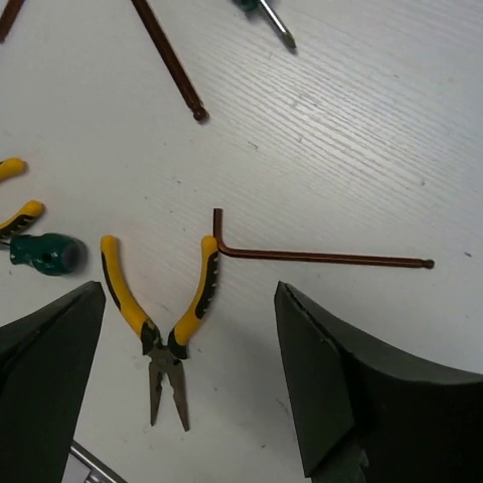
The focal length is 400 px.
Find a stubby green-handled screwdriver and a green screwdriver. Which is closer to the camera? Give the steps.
Stubby green-handled screwdriver: at (282, 32), depth ~ 25.5 cm
Green screwdriver: at (54, 254), depth ~ 29.7 cm
Comparison: 25.5 < 29.7
Closer to the camera: stubby green-handled screwdriver
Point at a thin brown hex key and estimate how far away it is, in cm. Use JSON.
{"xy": [232, 252], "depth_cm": 28.4}
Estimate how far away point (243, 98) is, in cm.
27.2
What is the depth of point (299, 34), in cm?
25.7
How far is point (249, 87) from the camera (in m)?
0.27
